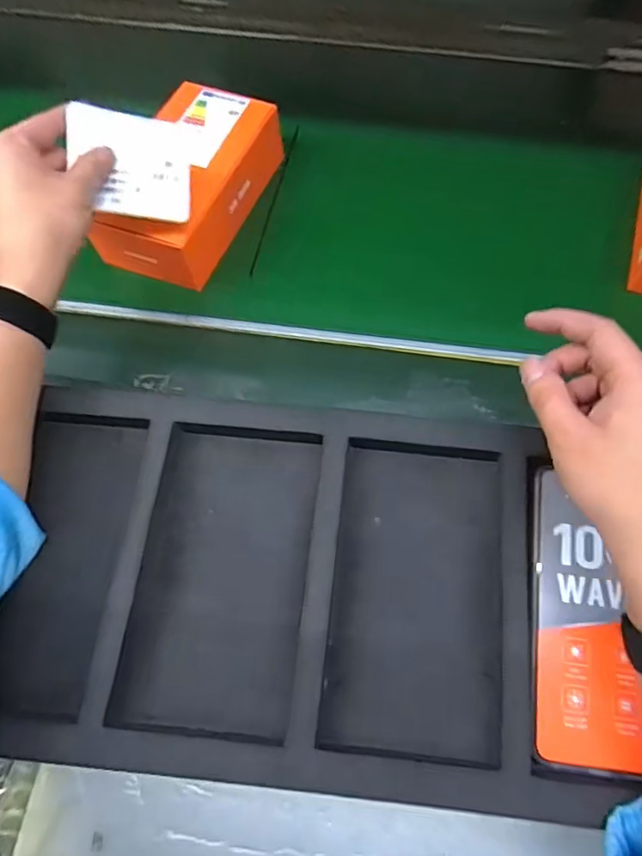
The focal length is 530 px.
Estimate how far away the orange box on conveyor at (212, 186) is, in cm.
48.5
